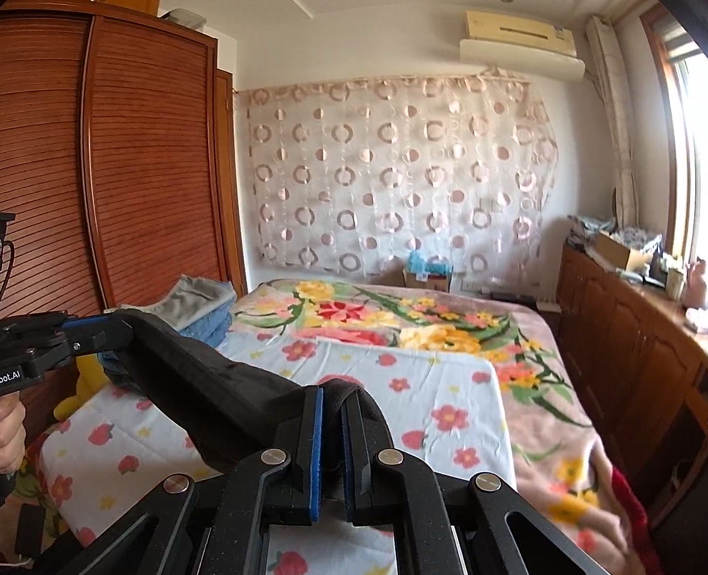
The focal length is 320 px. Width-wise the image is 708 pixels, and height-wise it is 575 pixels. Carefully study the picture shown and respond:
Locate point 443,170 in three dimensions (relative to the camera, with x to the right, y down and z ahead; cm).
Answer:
(63.3, -83.3, 215.4)

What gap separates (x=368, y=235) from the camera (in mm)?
2422

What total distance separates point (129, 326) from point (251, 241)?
2598 mm

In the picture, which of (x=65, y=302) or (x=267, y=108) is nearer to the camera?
(x=65, y=302)

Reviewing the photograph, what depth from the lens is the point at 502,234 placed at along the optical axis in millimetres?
2184

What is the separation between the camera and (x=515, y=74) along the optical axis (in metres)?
1.77

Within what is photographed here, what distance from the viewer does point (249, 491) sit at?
0.198 ft

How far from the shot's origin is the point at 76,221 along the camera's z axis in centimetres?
72.3

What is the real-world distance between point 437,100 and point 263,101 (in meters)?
1.31

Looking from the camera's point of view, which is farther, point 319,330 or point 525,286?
point 525,286

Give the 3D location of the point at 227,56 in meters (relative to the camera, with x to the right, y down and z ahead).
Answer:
(-0.942, -1.869, 1.981)

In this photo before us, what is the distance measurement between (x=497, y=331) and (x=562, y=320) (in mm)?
1152

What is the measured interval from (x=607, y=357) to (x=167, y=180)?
229.8cm

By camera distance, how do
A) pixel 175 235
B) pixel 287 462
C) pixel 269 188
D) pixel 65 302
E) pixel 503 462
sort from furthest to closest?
pixel 269 188
pixel 175 235
pixel 65 302
pixel 503 462
pixel 287 462

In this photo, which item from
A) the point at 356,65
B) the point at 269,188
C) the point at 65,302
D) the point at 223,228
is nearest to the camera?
the point at 65,302

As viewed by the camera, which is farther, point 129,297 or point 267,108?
point 267,108

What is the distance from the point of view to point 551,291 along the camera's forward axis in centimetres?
219.0

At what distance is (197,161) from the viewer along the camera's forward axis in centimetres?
126.7

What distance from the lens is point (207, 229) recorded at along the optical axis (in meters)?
1.39

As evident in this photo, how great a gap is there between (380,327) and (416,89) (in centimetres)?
176.4

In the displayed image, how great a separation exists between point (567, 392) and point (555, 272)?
5.386ft

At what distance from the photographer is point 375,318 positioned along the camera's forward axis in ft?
4.42

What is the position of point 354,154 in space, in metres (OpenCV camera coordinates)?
(0.015, -0.968, 2.246)
